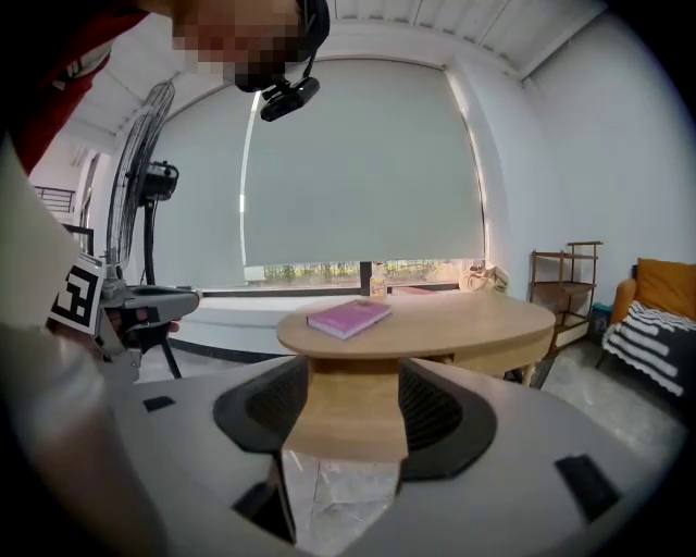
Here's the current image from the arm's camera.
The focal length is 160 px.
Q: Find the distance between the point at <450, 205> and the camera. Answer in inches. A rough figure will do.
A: Around 41 in.
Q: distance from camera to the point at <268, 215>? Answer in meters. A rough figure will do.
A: 1.04 m, roughly.
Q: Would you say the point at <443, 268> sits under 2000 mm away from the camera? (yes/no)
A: Yes
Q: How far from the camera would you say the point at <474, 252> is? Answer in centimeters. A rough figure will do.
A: I'd estimate 108 cm.
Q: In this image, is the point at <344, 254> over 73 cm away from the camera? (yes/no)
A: Yes
